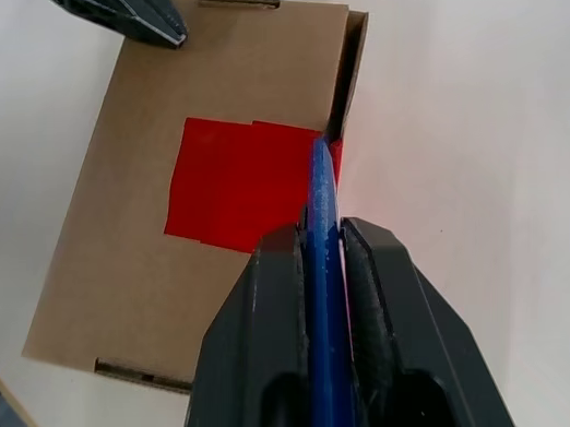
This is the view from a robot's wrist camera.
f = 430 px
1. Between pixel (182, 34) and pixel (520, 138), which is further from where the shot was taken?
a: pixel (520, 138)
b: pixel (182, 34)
a
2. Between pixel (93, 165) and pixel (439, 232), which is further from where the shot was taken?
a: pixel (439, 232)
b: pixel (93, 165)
a
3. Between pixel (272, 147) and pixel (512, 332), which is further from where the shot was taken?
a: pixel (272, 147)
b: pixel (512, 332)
b
